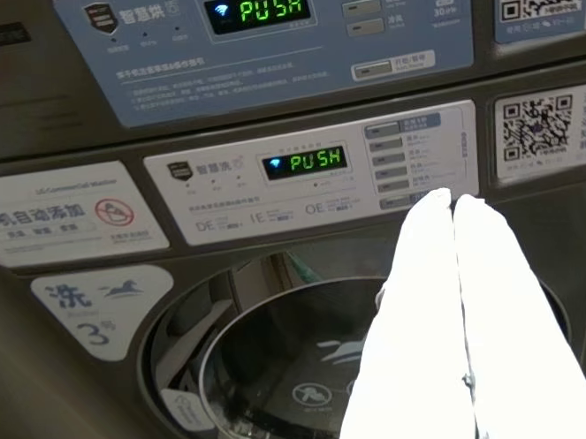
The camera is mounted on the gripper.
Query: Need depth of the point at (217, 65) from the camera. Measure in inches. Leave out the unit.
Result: 17.6
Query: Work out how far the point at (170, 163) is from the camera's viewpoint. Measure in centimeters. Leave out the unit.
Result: 51.5
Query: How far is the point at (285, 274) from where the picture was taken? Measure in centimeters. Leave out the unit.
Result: 62.1
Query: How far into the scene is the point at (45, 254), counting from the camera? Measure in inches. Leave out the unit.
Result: 23.9
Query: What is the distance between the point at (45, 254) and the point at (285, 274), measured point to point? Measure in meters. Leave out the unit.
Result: 0.227
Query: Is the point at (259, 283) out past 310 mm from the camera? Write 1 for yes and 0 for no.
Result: 1
